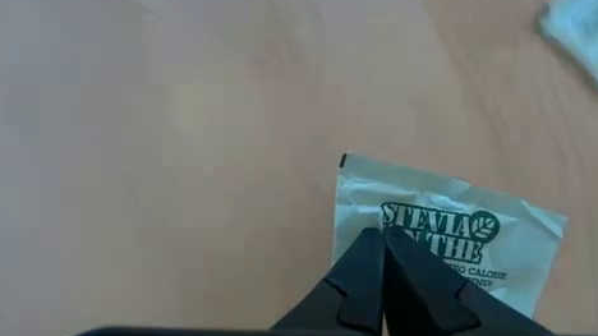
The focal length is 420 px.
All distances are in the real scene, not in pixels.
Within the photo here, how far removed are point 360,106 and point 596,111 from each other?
0.076m

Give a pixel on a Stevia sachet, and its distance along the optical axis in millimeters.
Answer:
(467, 235), 106 millimeters

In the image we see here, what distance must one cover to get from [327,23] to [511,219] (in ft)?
0.279

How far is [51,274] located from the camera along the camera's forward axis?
0.139m

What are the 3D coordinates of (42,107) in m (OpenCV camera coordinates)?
(-0.087, -0.020, 0.147)

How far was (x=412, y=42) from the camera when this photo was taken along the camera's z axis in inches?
5.35

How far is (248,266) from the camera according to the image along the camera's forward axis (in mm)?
132

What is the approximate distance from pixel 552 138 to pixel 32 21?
181 millimetres

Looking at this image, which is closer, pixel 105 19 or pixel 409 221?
pixel 409 221

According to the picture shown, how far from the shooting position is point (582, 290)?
11.9cm

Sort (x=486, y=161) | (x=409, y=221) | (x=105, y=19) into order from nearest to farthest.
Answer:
(x=409, y=221) → (x=486, y=161) → (x=105, y=19)

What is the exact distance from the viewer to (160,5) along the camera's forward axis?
14.7cm

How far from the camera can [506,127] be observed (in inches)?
5.05

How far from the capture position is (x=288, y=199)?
134mm

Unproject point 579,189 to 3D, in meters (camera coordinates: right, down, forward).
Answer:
(0.088, 0.007, 0.123)

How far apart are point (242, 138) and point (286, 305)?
55 millimetres

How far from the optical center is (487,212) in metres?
0.106

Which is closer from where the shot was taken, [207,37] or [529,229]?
[529,229]
